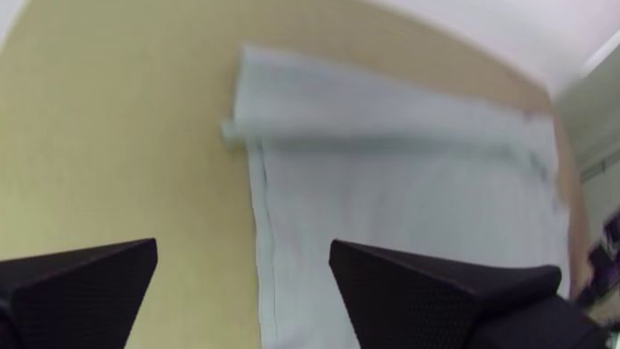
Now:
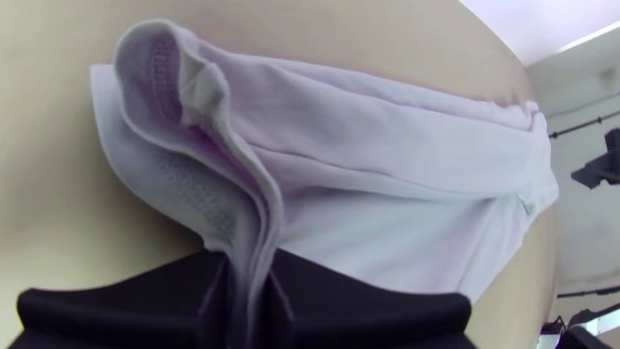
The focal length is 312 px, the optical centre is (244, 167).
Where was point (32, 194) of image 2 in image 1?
[151, 107]
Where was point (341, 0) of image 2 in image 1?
[310, 43]
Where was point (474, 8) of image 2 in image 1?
[465, 42]
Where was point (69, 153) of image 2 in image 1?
[168, 96]
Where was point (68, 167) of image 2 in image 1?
[167, 100]
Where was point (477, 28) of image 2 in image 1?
[463, 56]
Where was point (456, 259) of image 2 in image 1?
[394, 189]
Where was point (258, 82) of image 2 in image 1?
[250, 78]
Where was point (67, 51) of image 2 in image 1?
[170, 63]
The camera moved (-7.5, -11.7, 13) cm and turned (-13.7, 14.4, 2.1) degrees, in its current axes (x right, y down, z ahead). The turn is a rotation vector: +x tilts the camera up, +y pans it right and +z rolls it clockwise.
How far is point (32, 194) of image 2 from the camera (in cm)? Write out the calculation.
In image 1: (151, 107)
Lens distortion: too large to triangulate
Depth by eye ≈ 8.8 cm
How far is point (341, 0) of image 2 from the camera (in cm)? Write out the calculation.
In image 1: (310, 43)
Lens distortion: too large to triangulate
Depth by eye ≈ 17.8 cm
